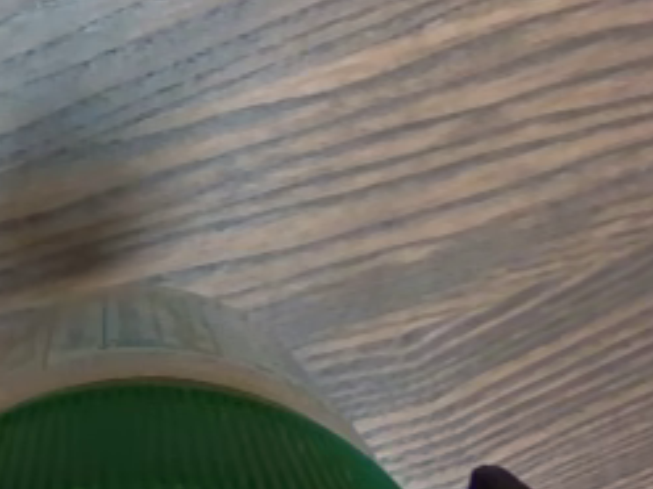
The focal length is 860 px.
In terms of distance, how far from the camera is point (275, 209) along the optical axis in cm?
21.7

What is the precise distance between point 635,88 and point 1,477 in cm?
20.8

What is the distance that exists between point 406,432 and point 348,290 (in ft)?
0.136

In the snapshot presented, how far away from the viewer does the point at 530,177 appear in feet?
0.775

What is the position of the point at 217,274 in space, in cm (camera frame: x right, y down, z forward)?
(-2.8, 0.8, 21.4)

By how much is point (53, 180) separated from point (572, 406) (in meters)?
0.150

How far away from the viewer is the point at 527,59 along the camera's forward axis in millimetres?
232

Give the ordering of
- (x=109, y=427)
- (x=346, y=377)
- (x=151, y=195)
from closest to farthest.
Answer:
(x=109, y=427) < (x=151, y=195) < (x=346, y=377)

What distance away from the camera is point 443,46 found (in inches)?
8.85

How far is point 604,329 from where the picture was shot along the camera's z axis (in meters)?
0.248

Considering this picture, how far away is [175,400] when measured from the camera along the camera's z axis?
0.089 m

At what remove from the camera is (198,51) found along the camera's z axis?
20.6 centimetres

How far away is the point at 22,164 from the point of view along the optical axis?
0.645 ft

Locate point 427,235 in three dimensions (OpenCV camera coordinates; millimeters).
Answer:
(24, -3, 230)

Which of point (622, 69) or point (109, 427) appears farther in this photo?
point (622, 69)

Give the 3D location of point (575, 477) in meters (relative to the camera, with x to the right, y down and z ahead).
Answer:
(0.065, 0.062, 0.251)

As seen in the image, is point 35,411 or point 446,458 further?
point 446,458

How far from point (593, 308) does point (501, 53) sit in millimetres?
72

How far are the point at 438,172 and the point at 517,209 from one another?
2.4 centimetres

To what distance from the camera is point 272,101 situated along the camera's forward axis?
0.213 meters

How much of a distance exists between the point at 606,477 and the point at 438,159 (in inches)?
3.93

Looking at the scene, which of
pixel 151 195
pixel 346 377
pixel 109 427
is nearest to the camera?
pixel 109 427

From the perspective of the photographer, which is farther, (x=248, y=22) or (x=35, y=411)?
(x=248, y=22)
